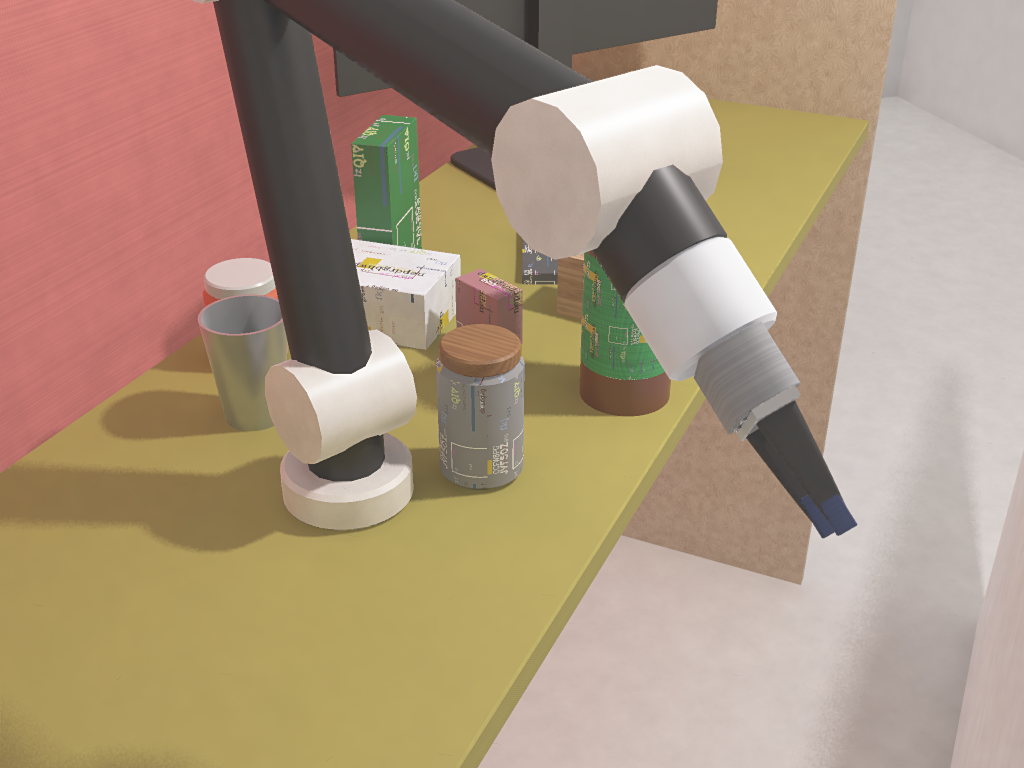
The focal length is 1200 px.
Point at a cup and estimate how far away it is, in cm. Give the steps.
Pixel: (243, 354)
Edge pixels: (235, 296), (264, 428)
Size in the image = sqrt((264 - 235)**2 + (428 - 296)**2) = 135 px
Actual size ~ 12.5 cm
Distance from the camera = focal length * actual size / size in the image = 1200 * 12.5 / 135 = 111.1 cm
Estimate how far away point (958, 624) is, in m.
2.252
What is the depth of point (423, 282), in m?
1.229
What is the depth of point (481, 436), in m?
0.992
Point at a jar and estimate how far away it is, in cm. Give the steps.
Pixel: (480, 406)
Edge pixels: (480, 324), (480, 489)
Size in the image = 489 - 324 = 165 px
Actual size ~ 14.0 cm
Distance from the camera = focal length * actual size / size in the image = 1200 * 14.0 / 165 = 101.8 cm
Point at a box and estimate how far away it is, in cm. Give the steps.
Pixel: (388, 182)
Edge pixels: (383, 115), (388, 244)
Size in the image = sqrt((388 - 383)**2 + (244 - 115)**2) = 129 px
Actual size ~ 14.5 cm
Distance from the camera = focal length * actual size / size in the image = 1200 * 14.5 / 129 = 134.9 cm
